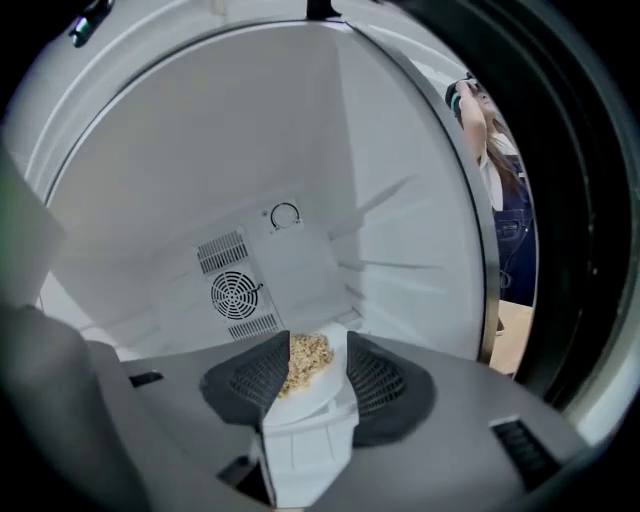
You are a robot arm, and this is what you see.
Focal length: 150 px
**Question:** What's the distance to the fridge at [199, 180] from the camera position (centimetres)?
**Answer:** 12.7 cm

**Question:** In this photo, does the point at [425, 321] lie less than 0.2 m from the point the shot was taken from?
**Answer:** Yep

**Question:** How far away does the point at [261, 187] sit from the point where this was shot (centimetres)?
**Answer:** 20.1 cm

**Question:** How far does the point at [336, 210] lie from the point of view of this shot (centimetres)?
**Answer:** 14.9 cm

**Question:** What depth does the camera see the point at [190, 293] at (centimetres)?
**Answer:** 21.1 cm

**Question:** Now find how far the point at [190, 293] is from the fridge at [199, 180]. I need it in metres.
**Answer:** 0.193 m

